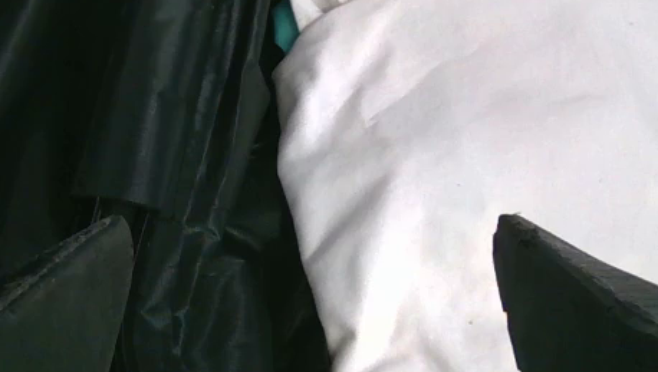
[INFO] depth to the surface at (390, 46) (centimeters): 31
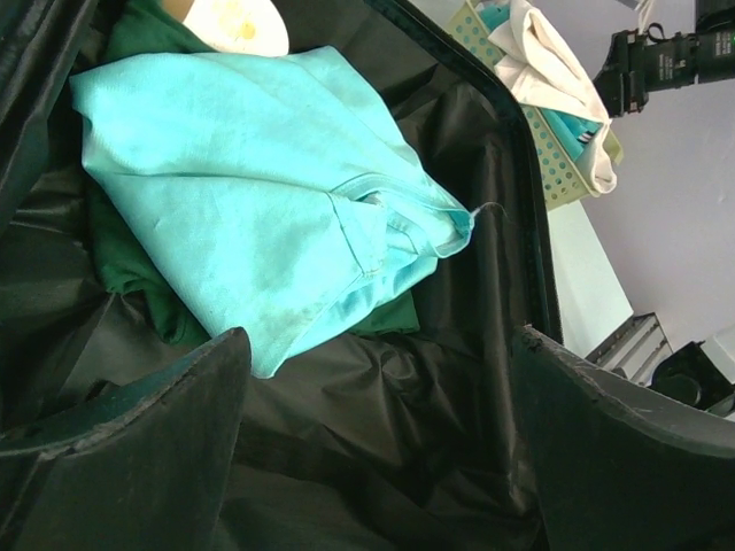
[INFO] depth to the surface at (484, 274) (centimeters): 39
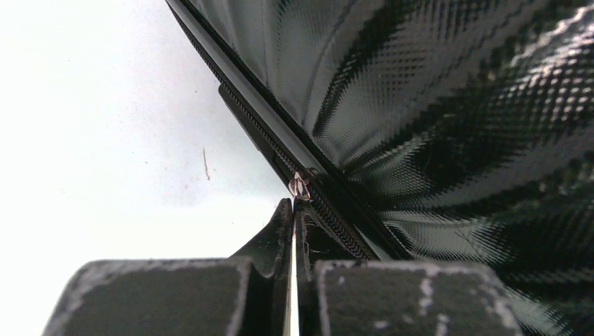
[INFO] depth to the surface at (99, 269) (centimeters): 3
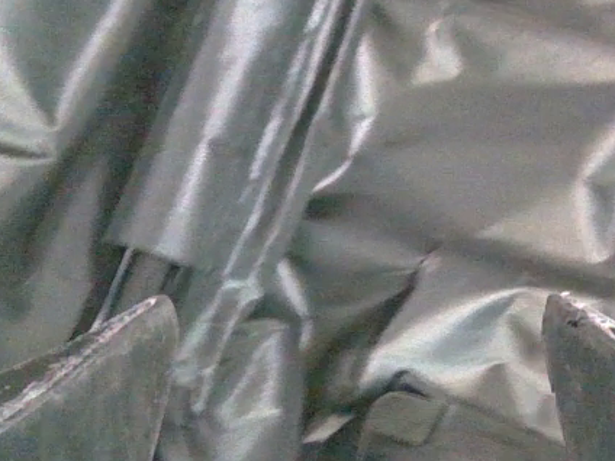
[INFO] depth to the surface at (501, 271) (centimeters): 30
